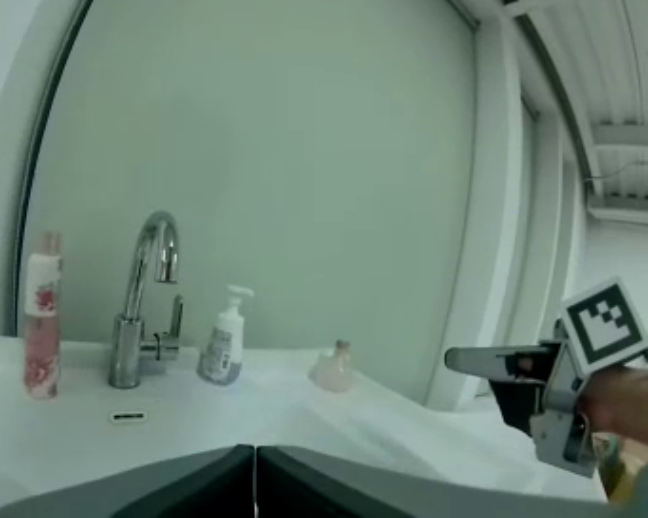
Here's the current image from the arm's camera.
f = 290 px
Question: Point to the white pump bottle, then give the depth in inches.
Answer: (x=225, y=338), 17 inches

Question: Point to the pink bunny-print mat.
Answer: no pink bunny-print mat in this image

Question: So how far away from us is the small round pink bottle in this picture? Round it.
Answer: approximately 23 inches

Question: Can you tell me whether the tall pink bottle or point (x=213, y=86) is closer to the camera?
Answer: the tall pink bottle

